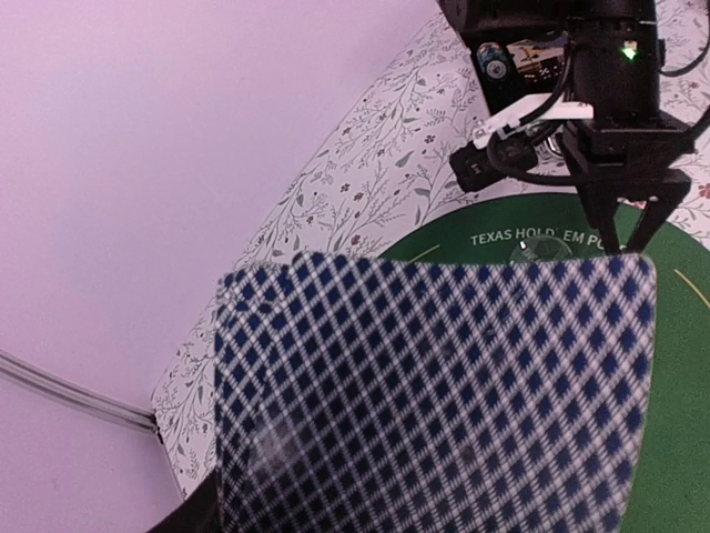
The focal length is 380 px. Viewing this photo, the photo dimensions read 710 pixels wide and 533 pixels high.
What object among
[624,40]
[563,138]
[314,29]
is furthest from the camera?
[314,29]

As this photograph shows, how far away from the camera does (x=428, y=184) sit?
0.449 meters

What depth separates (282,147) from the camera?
62.0 cm

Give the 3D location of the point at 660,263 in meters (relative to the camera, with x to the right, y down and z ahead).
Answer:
(0.251, 0.001, 0.237)

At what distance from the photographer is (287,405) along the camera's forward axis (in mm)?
62

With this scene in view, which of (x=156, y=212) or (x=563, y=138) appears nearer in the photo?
(x=563, y=138)

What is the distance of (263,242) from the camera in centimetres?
61.0

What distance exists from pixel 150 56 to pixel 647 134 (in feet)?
1.906

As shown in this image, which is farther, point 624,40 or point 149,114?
point 149,114

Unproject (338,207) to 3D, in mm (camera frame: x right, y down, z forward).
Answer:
(-19, -78, 535)

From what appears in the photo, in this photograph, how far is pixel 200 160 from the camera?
54.4 cm

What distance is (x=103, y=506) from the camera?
367 millimetres

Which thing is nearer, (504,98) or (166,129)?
(504,98)

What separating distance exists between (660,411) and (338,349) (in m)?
0.271

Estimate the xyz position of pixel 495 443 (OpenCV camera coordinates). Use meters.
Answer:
(0.022, 0.028, 0.051)

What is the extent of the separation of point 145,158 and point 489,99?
0.484 m

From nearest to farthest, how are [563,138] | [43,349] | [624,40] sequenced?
[624,40], [563,138], [43,349]

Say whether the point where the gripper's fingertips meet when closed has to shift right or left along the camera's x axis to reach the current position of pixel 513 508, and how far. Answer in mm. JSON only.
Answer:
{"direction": "right", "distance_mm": 25}

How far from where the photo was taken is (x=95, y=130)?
0.432 m

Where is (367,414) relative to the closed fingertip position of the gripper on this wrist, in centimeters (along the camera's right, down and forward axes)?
(0.2, -2.7, -3.4)

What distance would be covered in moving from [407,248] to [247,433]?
36.7cm

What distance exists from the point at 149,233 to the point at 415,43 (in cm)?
60.4

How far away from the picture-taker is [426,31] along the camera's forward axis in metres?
0.666

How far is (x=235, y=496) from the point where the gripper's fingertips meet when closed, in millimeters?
42

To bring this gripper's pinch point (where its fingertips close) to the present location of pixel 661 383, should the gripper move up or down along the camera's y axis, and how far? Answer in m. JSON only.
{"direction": "down", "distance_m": 0.036}

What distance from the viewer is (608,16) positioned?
13.3 cm
